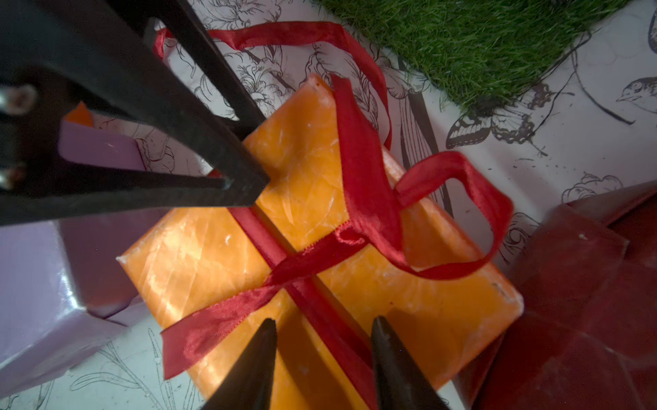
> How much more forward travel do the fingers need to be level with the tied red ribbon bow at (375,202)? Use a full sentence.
The forward offset of the tied red ribbon bow at (375,202) from the gripper's fingertips along the approach axis is 1.8cm.
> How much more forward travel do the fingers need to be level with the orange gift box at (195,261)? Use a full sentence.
The forward offset of the orange gift box at (195,261) from the gripper's fingertips along the approach axis is 2.2cm.
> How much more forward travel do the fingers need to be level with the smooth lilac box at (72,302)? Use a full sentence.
The forward offset of the smooth lilac box at (72,302) from the gripper's fingertips along the approach axis is 2.0cm.
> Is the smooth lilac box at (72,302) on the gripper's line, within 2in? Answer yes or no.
no
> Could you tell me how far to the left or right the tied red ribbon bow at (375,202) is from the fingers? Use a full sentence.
Lining my fingers up with the tied red ribbon bow at (375,202) takes a sideways move of 2.0cm to the right.
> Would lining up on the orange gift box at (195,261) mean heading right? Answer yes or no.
no
